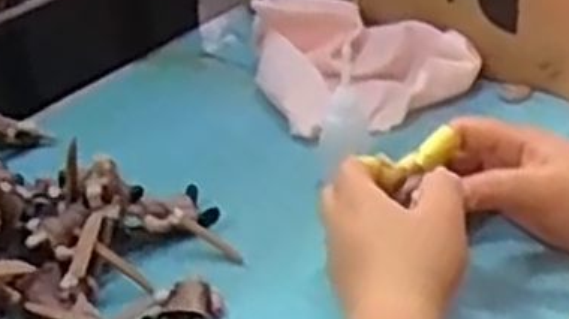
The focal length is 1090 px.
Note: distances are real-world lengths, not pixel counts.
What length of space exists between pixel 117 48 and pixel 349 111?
21.6cm

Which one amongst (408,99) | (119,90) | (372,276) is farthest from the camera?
(119,90)

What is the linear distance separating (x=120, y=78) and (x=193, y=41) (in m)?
0.098

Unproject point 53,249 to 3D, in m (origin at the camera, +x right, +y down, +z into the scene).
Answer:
(-0.131, 0.051, 0.608)

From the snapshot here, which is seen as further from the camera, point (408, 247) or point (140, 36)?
point (140, 36)

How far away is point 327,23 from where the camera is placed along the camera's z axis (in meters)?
0.832

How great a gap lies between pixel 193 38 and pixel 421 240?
18.22 inches

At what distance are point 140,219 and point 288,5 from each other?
0.809 feet

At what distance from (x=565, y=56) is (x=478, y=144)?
0.187 m

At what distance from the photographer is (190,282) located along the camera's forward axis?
62.1 cm

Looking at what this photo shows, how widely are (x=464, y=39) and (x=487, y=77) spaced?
39 millimetres

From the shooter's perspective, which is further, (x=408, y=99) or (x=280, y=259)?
(x=408, y=99)

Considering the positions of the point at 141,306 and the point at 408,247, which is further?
the point at 141,306

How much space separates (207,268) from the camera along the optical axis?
0.653 meters

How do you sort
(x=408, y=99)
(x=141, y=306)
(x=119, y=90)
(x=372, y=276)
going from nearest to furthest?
(x=372, y=276)
(x=141, y=306)
(x=408, y=99)
(x=119, y=90)

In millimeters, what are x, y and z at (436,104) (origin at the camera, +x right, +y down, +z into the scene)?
(107, -39, 787)

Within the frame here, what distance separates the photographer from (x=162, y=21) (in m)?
0.891

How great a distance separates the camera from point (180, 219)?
2.185 feet

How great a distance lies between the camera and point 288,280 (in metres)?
0.646

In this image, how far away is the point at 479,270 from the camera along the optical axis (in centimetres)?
64.1

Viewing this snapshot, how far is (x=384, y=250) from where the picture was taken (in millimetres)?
547

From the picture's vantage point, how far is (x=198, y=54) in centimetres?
92.9

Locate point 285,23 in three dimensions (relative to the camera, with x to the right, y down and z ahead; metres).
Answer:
(0.000, -0.105, 0.843)
